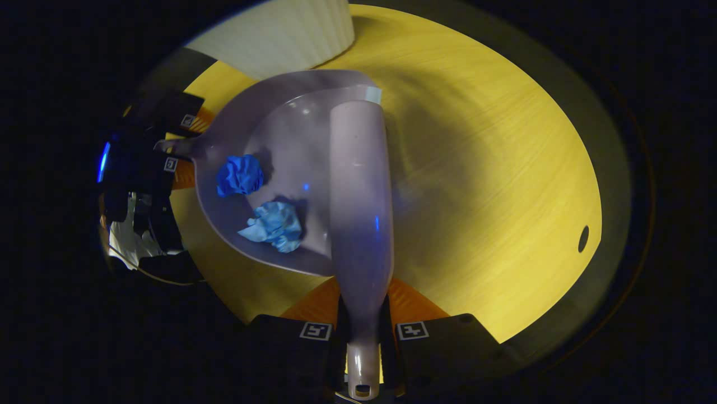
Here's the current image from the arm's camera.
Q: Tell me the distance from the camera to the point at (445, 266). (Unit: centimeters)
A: 17 centimeters
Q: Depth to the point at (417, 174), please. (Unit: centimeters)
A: 17 centimeters
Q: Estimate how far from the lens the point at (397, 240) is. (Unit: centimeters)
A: 17 centimeters
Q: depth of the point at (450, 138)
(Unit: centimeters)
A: 16 centimeters
